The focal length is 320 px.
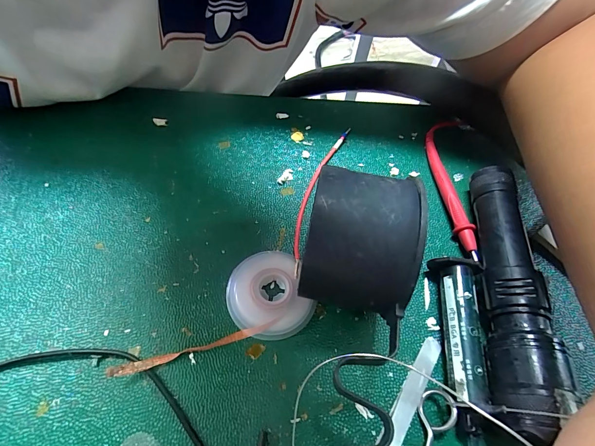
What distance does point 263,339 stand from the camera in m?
0.175

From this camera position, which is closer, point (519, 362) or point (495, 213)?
point (519, 362)

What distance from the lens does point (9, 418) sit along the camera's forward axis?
0.150m

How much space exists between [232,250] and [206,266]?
0.019 metres

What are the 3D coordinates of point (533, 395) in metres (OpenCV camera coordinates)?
(0.106, 0.078, 0.143)

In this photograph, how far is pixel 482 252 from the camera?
0.198 metres

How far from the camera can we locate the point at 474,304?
0.177 metres

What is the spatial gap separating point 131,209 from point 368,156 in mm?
179

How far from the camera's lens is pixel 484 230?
0.669 feet

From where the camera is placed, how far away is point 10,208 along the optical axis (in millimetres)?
208

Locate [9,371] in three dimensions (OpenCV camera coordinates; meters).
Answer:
(-0.145, 0.074, 0.159)

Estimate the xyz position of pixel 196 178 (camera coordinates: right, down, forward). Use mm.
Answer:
(-73, -33, 231)

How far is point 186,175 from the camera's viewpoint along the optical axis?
0.232 m

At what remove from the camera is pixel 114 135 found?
245 mm

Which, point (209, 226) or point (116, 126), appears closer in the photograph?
point (209, 226)

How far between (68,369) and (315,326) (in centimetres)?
13.0

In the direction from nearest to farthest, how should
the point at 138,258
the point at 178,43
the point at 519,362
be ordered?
1. the point at 519,362
2. the point at 138,258
3. the point at 178,43

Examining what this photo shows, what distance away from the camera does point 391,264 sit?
0.131 metres

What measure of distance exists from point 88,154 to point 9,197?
5.6cm

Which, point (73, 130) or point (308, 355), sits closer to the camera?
point (308, 355)

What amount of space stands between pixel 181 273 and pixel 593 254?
0.645ft

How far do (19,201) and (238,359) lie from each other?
7.15 inches

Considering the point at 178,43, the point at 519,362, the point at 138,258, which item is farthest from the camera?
the point at 178,43
